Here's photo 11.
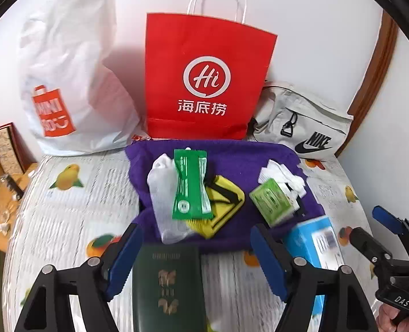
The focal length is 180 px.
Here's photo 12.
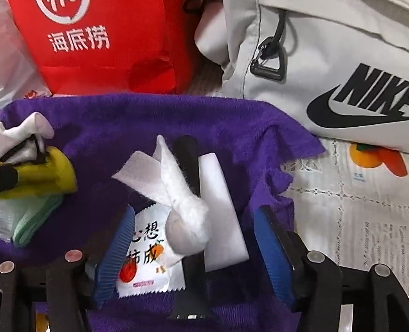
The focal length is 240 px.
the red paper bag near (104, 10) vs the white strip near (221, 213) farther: red paper bag
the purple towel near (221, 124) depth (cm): 22.9
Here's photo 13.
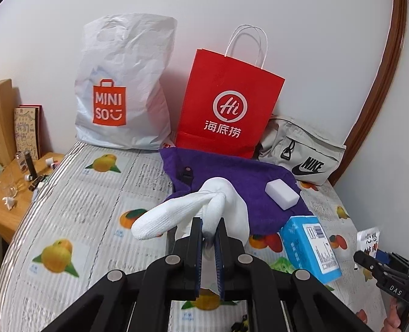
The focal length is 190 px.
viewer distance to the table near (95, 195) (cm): 31.4
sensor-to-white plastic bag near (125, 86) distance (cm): 32.0
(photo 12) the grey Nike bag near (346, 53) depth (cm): 15.9
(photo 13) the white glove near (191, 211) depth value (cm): 12.3
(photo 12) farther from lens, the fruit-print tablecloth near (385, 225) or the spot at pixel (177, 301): fruit-print tablecloth near (385, 225)
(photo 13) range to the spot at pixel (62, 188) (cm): 29.7
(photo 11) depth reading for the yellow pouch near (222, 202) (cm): 26.8
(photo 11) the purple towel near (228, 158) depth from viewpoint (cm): 37.8
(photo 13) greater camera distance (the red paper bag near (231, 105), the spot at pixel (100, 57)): red paper bag near (231, 105)
